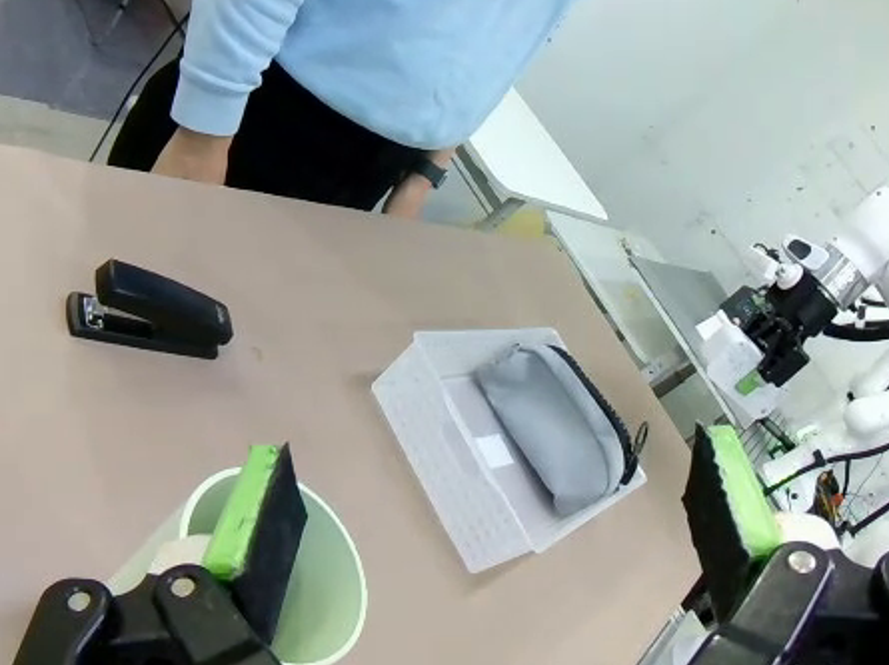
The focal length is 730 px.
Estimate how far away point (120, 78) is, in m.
2.040
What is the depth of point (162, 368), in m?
0.482
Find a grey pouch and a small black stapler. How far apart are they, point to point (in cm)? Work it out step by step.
Grey pouch: pixel (552, 412), depth: about 74.2 cm
Small black stapler: pixel (140, 310), depth: about 44.8 cm
Difference across the image: about 34.3 cm
Depth difference = 74.2 - 44.8 = 29.4 cm
Straight-line distance = sqrt(difference across the image^2 + depth difference^2) = sqrt(34.3^2 + 29.4^2) = 45.2 cm
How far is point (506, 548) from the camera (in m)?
0.548
